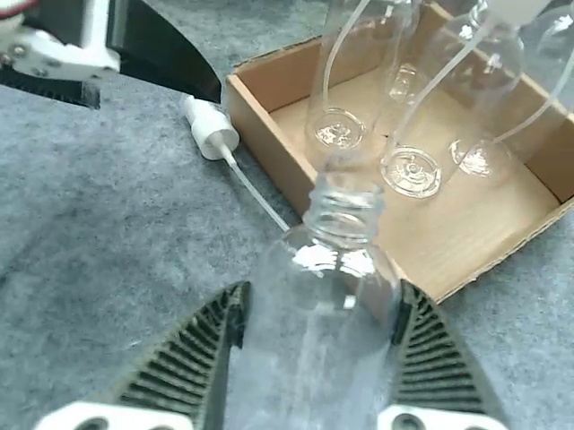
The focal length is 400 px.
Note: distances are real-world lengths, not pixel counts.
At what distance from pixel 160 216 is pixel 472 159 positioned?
7.32 inches

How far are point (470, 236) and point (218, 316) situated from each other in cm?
16.7

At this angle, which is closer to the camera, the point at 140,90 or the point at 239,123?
the point at 239,123

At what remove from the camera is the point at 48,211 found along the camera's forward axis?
20.5 cm

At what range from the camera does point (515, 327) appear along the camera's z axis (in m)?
0.201

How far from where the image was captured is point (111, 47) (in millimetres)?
144

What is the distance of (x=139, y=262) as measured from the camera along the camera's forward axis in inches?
7.75

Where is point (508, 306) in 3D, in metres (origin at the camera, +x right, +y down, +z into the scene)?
(0.107, 0.046, 0.206)

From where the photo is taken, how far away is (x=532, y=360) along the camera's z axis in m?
0.194

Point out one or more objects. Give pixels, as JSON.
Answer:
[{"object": "clear bottle", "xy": [345, 225]}]

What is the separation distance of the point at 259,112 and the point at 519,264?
160mm

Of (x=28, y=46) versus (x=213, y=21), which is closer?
(x=28, y=46)

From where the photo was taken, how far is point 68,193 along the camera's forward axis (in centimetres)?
21.1

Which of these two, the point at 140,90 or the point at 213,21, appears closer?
the point at 140,90

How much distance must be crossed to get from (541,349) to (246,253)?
15.2 centimetres

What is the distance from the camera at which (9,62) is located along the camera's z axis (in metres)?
0.137

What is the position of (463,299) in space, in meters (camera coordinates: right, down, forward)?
(0.084, 0.042, 0.205)

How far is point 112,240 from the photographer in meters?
0.201
